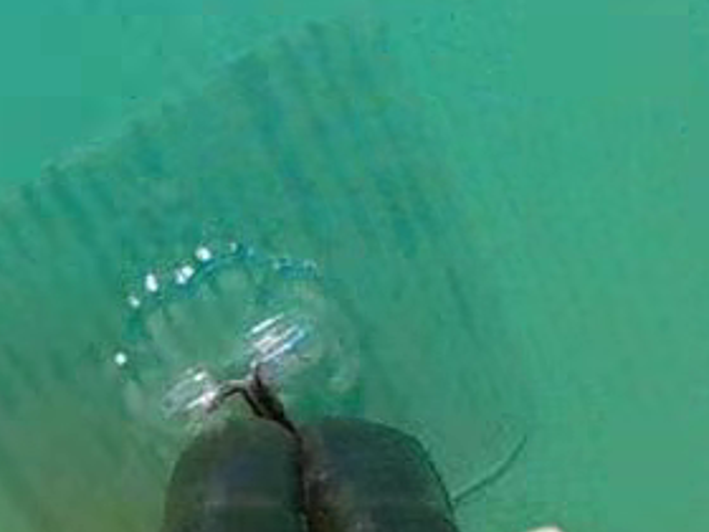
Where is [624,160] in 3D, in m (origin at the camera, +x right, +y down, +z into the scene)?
(0.028, -0.011, 0.116)

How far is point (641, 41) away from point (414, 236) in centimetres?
3.1

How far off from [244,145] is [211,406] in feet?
0.087

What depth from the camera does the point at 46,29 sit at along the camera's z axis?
93mm

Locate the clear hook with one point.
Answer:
(229,338)

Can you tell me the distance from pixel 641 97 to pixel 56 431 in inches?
2.76

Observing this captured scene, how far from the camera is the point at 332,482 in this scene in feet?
0.315

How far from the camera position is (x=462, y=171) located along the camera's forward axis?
11.0cm

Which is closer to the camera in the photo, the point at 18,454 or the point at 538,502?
the point at 18,454

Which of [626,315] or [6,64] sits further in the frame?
[626,315]

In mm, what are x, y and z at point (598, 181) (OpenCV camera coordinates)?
(26, -9, 116)

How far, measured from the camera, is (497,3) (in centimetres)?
10.7

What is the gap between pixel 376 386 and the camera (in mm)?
111

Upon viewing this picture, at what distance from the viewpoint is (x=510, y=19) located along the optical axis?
4.25 inches

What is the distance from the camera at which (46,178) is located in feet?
0.313

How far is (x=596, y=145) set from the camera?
115 mm

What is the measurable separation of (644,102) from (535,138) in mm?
13
